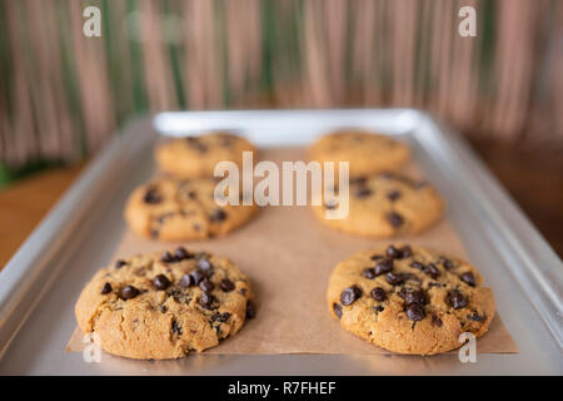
The estimated distance from the cookie at [164, 303] to pixel [252, 21] is 0.260 meters.
The estimated distance from pixel [5, 83] to pixel [278, 217] is 0.206 meters.
The z-distance from the camera to pixel [278, 217] is 0.482 meters.
When the cookie at [164, 303] and pixel [5, 83] are compared by distance to the camera, the closer is the cookie at [164, 303].
Relative to the camera, pixel [459, 313] sits at a depth of 0.385 meters.
The distance from the camera to pixel [252, 21] comes out to 0.582 meters.
